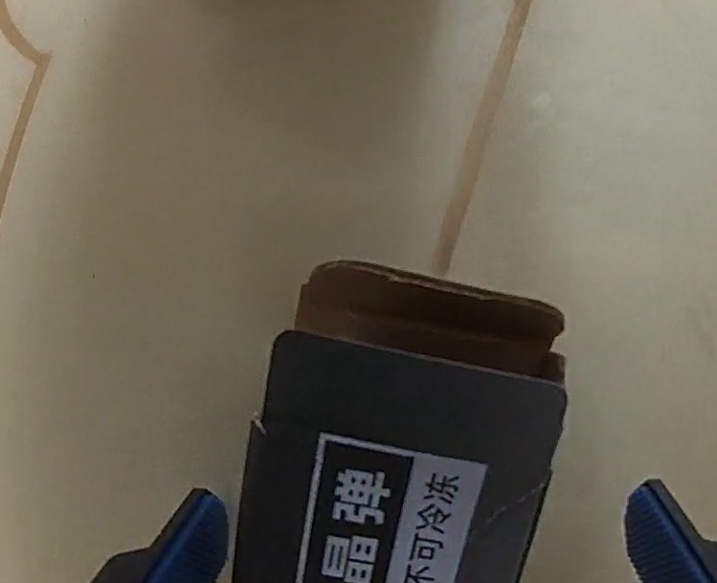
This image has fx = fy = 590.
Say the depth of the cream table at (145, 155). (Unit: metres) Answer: 0.116m.
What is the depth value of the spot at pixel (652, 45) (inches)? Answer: 4.6in.
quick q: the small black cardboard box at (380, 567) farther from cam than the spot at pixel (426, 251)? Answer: No.
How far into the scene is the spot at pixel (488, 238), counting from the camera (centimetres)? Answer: 11.8cm.
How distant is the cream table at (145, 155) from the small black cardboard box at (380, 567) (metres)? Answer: 0.092m.
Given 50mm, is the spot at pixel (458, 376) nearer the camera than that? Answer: No.
